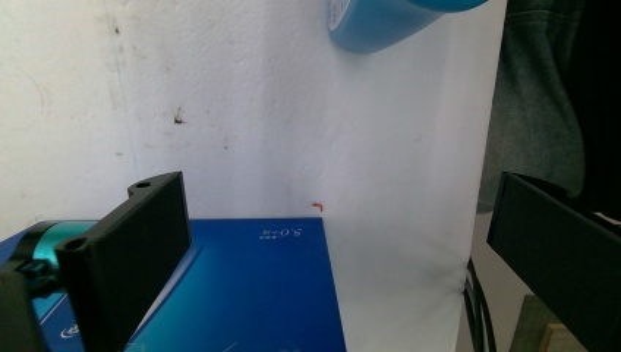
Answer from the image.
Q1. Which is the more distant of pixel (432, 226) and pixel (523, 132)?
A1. pixel (523, 132)

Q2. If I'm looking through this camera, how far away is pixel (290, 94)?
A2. 25.2 cm

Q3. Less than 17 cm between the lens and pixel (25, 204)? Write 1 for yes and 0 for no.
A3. 0

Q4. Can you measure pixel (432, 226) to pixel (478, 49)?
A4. 15.4 cm

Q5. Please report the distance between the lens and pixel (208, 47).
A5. 23.9 cm

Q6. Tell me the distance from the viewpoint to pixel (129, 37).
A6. 23.4 cm

